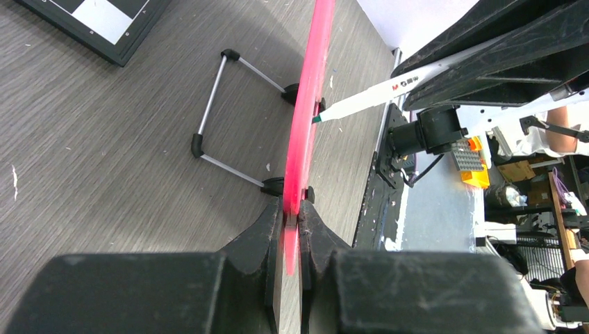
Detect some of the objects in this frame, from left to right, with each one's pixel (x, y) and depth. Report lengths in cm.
black flat box: [114, 30], 27.0 cm
orange plastic object: [480, 179], 92.7 cm
cardboard box: [519, 170], 387.5 cm
cardboard box: [535, 197], 340.4 cm

